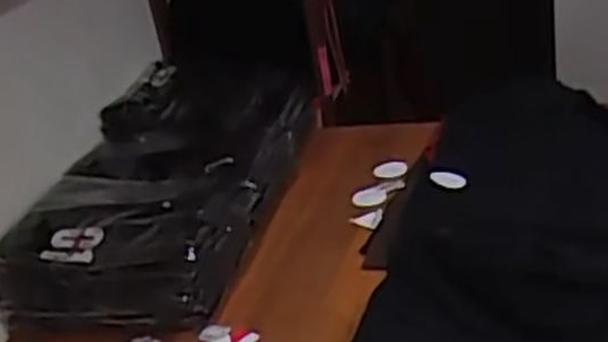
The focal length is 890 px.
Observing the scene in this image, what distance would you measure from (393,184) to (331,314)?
391 mm

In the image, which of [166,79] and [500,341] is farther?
[166,79]

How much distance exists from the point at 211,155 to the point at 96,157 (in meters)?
0.204

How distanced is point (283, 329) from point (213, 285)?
0.489 feet

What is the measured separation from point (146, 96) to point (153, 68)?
164 mm

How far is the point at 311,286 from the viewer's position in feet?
4.108

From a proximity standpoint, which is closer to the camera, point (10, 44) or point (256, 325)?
point (256, 325)

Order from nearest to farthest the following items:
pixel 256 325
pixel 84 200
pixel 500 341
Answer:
pixel 500 341 → pixel 256 325 → pixel 84 200

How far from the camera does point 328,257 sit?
4.301ft

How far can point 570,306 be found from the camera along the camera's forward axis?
100.3 centimetres

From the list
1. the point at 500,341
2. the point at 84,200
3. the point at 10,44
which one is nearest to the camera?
the point at 500,341

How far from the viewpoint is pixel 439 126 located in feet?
5.362

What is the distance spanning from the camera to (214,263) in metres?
1.243

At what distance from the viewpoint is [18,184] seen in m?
1.648

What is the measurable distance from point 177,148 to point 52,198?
25.9cm

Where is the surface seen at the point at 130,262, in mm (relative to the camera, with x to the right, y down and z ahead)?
(-228, 121, 1184)

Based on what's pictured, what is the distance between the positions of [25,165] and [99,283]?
0.505 m

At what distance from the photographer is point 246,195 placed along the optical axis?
1.377 meters

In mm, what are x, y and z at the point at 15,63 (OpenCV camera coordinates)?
(-485, -180, 1548)

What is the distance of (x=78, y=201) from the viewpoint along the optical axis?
4.245ft

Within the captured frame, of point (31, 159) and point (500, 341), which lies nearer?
point (500, 341)

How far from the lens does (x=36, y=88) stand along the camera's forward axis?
156.6cm

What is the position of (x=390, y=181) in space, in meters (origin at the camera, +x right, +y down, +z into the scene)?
(0.152, 0.018, 1.552)
